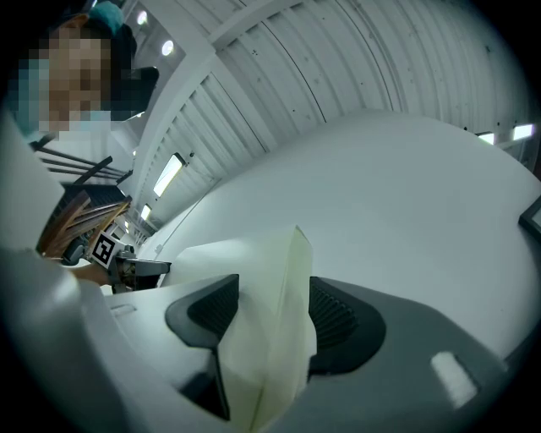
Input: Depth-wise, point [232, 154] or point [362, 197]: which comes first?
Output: point [362, 197]
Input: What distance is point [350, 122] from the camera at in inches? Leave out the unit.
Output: 27.3
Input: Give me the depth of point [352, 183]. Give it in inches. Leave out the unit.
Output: 11.0
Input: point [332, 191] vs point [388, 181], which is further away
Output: point [332, 191]
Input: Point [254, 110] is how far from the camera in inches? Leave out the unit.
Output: 37.3
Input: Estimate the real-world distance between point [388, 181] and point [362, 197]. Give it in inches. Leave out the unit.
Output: 3.0
